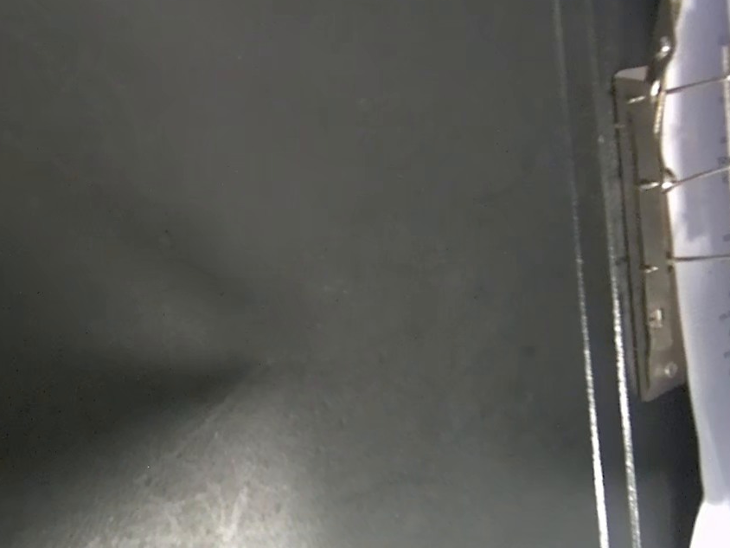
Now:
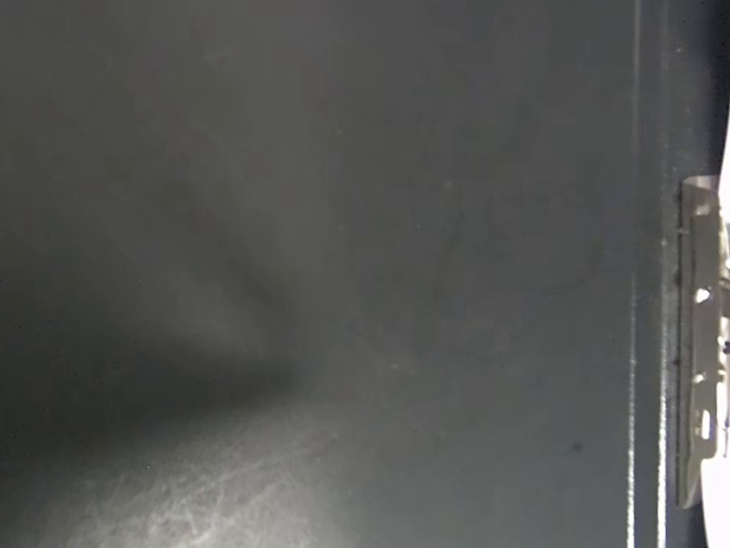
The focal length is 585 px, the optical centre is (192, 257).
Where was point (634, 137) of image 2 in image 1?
[558, 35]
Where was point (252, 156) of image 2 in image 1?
[151, 95]
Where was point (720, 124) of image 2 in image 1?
[650, 13]
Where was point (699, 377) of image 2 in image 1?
[652, 269]
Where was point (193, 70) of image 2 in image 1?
[77, 15]
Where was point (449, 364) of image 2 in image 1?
[382, 281]
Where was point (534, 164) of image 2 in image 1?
[453, 73]
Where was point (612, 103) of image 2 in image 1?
[531, 3]
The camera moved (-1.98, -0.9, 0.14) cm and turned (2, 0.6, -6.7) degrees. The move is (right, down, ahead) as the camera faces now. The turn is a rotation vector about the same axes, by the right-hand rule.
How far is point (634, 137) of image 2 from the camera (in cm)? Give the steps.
In image 1: (558, 35)
Lens distortion: small, but non-square pixels can throw off triangulation
Depth by eye ~ 17.7 cm
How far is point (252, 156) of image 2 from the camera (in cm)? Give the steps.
In image 1: (151, 95)
Lens distortion: small, but non-square pixels can throw off triangulation
Depth by eye ~ 12.6 cm
